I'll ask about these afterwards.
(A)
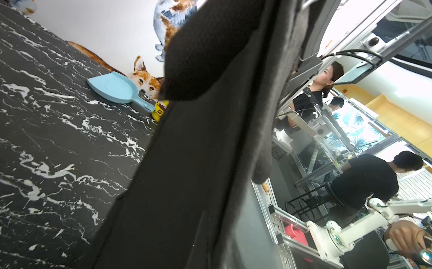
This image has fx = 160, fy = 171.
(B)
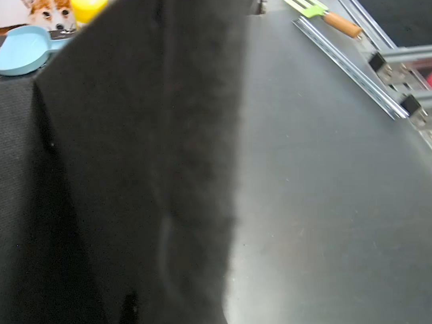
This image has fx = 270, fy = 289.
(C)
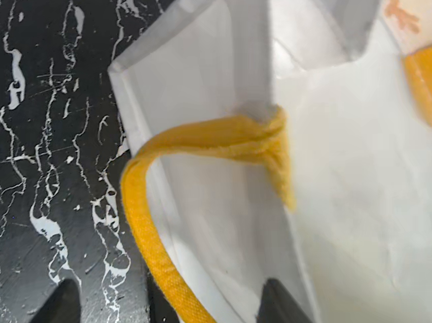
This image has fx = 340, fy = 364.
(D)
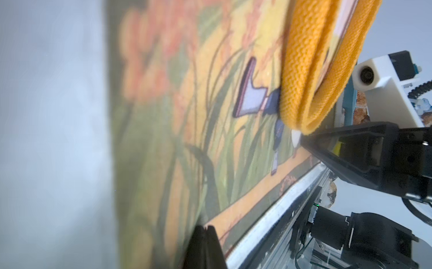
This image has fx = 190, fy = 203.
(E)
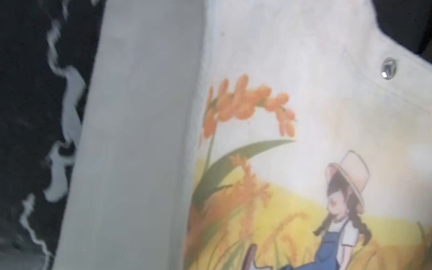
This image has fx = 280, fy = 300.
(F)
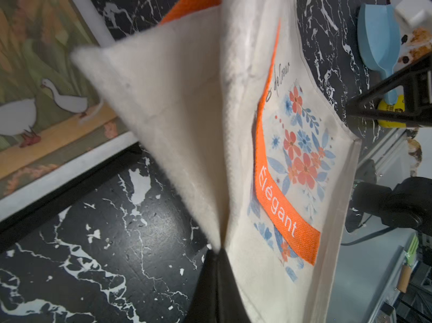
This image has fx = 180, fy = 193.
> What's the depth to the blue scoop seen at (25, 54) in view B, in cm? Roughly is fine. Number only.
50
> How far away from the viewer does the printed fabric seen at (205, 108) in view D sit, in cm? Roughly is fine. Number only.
7
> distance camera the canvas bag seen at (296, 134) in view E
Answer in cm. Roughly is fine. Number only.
14
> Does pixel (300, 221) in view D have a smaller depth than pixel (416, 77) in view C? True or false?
False.
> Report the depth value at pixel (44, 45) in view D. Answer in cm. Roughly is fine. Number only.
3
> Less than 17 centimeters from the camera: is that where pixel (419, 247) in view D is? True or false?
False.
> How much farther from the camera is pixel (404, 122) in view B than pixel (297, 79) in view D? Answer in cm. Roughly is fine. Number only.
49
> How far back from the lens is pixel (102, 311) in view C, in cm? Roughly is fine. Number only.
32
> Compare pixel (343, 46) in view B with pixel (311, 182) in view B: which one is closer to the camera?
pixel (311, 182) in view B
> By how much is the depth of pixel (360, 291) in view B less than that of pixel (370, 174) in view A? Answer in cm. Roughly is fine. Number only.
162
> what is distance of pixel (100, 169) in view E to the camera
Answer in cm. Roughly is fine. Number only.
12
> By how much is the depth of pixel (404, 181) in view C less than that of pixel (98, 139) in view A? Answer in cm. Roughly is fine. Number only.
19
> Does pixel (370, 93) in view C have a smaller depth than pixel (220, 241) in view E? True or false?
False.
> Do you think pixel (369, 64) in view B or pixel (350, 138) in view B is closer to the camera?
pixel (350, 138) in view B
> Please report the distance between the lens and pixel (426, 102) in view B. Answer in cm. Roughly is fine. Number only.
61
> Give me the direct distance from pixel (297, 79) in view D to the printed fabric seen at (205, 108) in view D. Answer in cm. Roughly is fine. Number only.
6
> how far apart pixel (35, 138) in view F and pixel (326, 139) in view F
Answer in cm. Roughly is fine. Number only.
39
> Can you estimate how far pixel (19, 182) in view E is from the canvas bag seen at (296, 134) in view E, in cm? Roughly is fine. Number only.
12
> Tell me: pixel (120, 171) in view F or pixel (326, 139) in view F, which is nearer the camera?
pixel (120, 171) in view F
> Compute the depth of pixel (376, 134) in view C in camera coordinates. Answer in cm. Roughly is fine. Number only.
22
